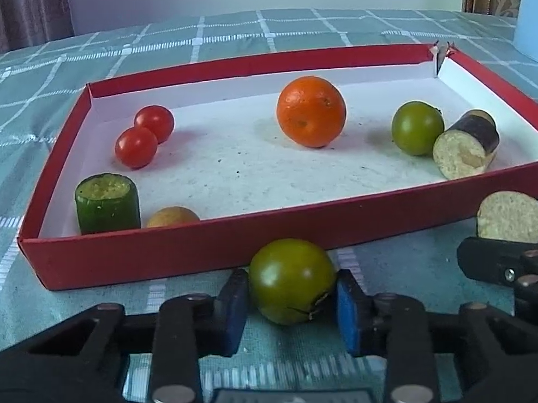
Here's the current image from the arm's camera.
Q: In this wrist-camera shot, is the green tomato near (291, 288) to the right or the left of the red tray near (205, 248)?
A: right
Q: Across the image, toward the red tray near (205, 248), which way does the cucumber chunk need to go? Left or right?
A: right
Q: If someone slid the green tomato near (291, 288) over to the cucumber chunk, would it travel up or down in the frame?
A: up
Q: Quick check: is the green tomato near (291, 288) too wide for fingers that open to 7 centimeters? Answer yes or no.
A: No.
